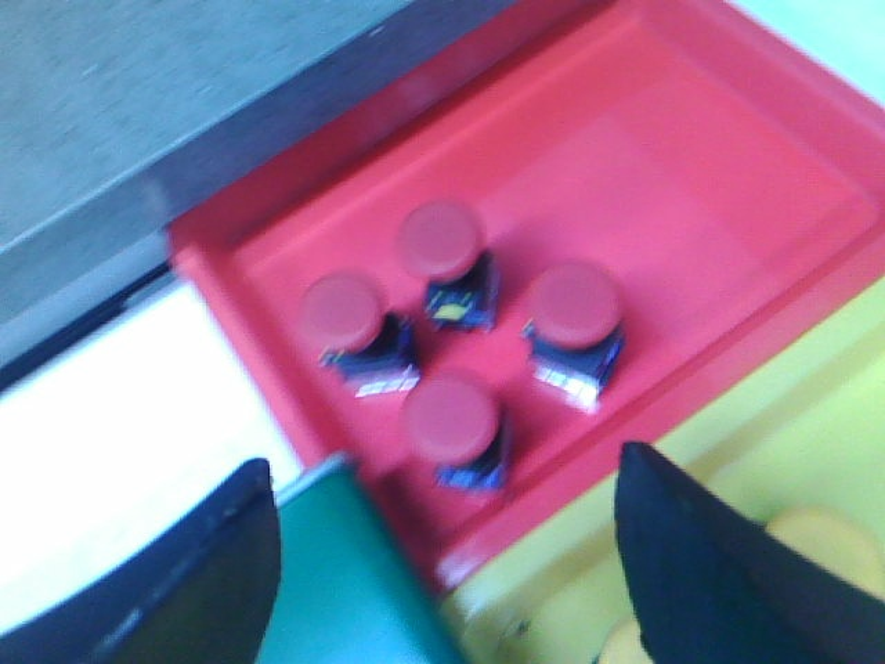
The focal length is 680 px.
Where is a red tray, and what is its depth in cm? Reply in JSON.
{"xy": [656, 141], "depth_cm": 37.9}
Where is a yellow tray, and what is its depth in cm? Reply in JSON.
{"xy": [794, 436], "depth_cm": 30.5}
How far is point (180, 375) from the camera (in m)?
0.378
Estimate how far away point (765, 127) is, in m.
0.370
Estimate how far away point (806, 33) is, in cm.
38.9
